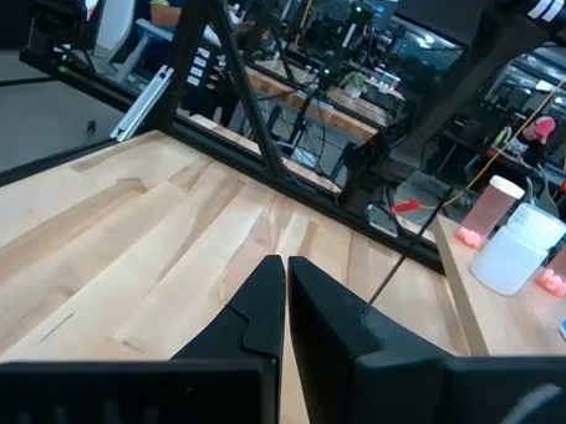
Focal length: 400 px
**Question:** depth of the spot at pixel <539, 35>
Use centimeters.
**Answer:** About 49.3 centimeters from the camera.

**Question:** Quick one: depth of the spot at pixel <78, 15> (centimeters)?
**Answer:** Looks like 69.1 centimeters.

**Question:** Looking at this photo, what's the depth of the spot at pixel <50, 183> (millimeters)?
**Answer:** It's 419 millimeters away.

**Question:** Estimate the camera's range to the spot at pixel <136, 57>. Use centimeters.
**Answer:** Roughly 207.4 centimeters from the viewpoint.

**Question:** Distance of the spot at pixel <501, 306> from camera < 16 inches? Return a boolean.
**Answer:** True

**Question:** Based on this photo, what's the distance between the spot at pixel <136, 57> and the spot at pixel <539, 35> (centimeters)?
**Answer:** Around 200.0 centimeters.

